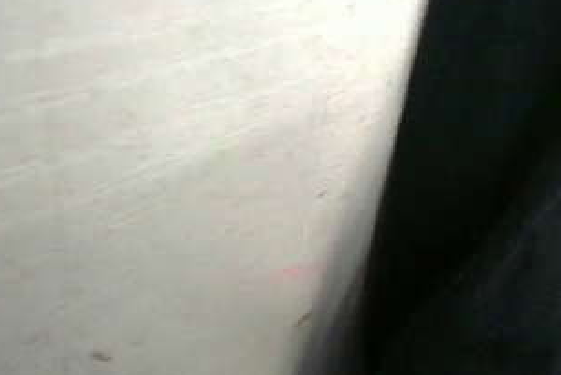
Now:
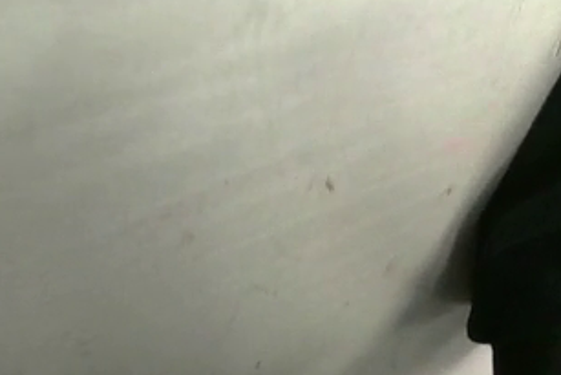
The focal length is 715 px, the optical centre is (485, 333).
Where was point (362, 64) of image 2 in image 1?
[85, 221]
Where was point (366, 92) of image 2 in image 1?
[109, 249]
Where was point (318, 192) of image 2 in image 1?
[86, 368]
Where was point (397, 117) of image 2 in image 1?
[179, 264]
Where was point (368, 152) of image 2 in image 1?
[150, 309]
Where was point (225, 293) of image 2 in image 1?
out of view
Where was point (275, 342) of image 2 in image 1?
out of view
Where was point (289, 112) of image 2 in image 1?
out of view
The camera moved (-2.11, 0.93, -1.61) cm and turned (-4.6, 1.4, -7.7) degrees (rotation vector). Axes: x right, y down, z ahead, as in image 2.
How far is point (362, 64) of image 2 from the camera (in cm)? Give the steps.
Same point in image 1: (85, 221)
Lens distortion: small
Without the rotation = (85, 221) rotated by (4.6, -1.4, 7.7) degrees = (77, 103)
Shift in x = 77 − 362 = -285 px
Pixels from centre = 77 − 485 = -408 px
Depth = (focal length × move right − pixels from centre × move ahead) / shift = (715 × (-2.11) − (-408) × (-1.61)) / (-285) = (-1508.65 − 656.88) / (-285) = -2165.53 / (-285) = 7.6 cm
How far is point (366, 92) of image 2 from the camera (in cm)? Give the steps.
Same point in image 1: (109, 249)
Lens distortion: small
Without the rotation = (109, 249) rotated by (4.6, -1.4, 7.7) degrees = (99, 136)
Shift in x = 99 − 366 = -267 px
Pixels from centre = 99 − 485 = -386 px
Depth = (focal length × move right − pixels from centre × move ahead) / shift = (715 × (-2.11) − (-386) × (-1.61)) / (-267) = (-1508.65 − 621.46) / (-267) = -2130.11 / (-267) = 8.0 cm
